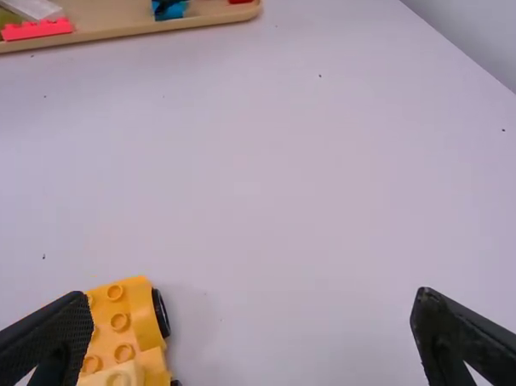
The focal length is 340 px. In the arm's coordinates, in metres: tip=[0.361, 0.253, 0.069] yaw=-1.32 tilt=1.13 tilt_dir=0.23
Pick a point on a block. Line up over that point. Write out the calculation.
Block: at (45, 28)
Going straight down, the gripper lands at: (242, 374)
Gap right in the picture ≈ -0.207 m
Gap up in the picture ≈ 0.307 m
Picture right, in the arm's axes = (cos(yaw), sin(yaw)) = (cos(-1.32), sin(-1.32)) = (0.248, -0.969)
Picture up, in the arm's axes = (-sin(yaw), cos(yaw)) = (0.969, 0.248)
Move = gap right × picture right + gap up × picture up = -0.207 × (0.248, -0.969) + 0.307 × (0.969, 0.248) = (0.246, 0.277) m
Target = tip + move = (0.361, 0.253) + (0.246, 0.277) = (0.607, 0.530) m
Length of the move = √(0.246² + 0.277²) = 0.370 m
Already lined up (within 0.02 m)? 0.370 ≥ 0.02, so no
